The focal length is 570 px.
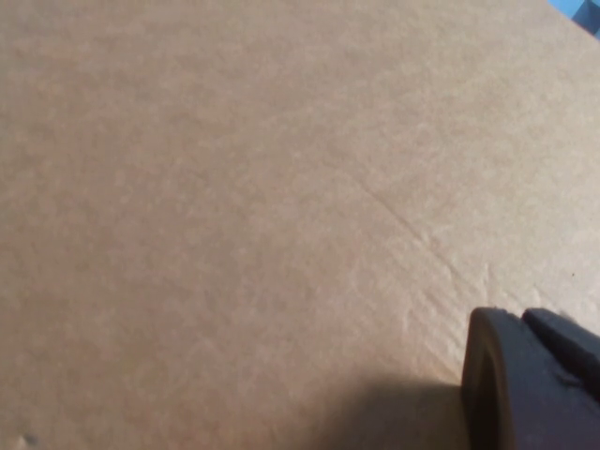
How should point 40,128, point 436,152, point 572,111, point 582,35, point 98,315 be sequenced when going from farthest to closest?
point 582,35, point 572,111, point 436,152, point 40,128, point 98,315

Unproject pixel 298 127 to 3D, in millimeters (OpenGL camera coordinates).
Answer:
(1, 28, -151)

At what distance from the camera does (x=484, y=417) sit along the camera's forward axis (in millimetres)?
104

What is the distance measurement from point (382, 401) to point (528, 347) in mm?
30

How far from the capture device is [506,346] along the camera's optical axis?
9.8 cm

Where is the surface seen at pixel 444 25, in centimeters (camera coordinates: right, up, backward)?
(5.5, 7.5, -20.9)

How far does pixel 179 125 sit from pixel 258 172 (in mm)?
22

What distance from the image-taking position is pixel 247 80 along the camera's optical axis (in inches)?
6.15

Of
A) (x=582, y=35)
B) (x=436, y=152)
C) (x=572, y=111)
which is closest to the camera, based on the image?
(x=436, y=152)

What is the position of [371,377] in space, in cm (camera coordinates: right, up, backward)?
(1.6, -2.9, -11.4)

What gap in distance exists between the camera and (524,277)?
0.476 feet

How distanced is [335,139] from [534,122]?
0.256 ft

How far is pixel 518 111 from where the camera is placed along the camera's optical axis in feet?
0.624

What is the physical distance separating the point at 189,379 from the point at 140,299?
0.018 metres

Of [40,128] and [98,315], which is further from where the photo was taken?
[40,128]

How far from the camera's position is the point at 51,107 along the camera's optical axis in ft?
0.424

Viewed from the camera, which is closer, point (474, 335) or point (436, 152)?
point (474, 335)

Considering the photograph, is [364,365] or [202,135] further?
[202,135]

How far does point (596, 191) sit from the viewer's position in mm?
177

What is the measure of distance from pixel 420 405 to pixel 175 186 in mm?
70

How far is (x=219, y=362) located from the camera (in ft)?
0.347

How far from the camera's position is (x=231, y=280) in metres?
0.117

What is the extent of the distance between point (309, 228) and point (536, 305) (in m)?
0.060
